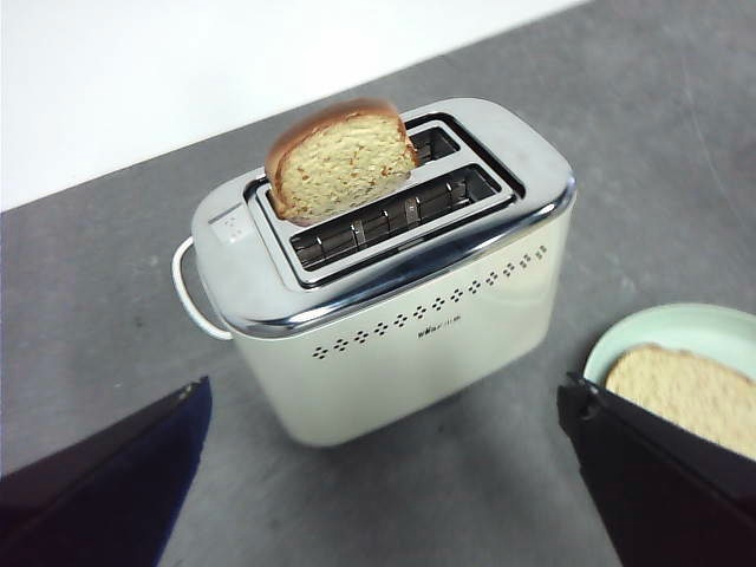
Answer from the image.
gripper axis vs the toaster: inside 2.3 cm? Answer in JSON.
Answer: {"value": false}
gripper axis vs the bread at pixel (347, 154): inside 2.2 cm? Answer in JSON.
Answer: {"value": false}
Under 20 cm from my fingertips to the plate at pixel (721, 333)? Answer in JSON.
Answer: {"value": false}
